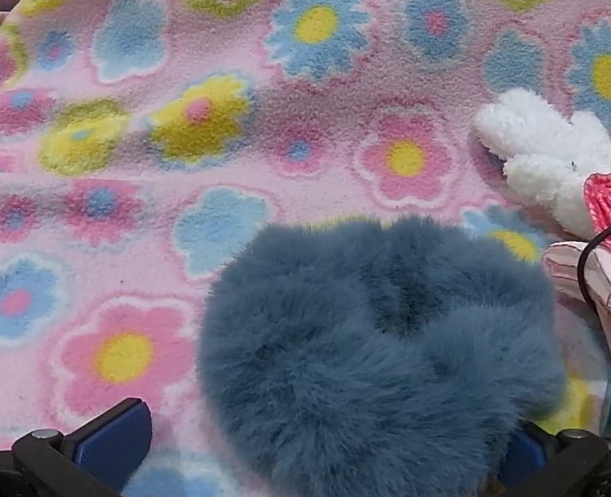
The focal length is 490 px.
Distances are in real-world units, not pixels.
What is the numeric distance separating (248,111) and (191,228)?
7.4 cm

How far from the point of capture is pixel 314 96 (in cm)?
25.3

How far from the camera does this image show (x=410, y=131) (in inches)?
10.36

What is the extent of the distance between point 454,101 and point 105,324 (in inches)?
8.55

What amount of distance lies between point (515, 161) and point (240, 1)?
0.587 feet

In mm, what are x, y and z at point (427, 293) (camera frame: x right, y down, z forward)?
(32, 11, 123)

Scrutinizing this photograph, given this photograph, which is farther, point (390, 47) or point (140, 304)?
point (390, 47)

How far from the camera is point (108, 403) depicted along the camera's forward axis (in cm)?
13.7

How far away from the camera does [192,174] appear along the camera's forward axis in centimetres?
23.8

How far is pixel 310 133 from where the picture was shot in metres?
0.259

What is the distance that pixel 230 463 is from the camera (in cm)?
12.3

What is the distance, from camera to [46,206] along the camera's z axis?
20.7 cm

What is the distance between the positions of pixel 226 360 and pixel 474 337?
2.32 inches

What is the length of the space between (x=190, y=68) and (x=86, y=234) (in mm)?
118

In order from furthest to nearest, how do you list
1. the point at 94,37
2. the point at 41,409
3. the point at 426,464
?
the point at 94,37 → the point at 41,409 → the point at 426,464

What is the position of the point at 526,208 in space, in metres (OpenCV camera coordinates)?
(0.116, -0.023, 0.237)

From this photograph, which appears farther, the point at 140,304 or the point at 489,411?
the point at 140,304

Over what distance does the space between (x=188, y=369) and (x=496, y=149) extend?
0.627 ft

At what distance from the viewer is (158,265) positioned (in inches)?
7.82

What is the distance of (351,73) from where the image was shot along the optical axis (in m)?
0.252

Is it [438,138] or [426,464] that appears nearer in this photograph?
[426,464]

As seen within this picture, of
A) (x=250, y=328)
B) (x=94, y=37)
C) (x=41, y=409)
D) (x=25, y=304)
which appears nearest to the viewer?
(x=250, y=328)

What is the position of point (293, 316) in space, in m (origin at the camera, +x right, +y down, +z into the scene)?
(-0.003, 0.015, 0.109)
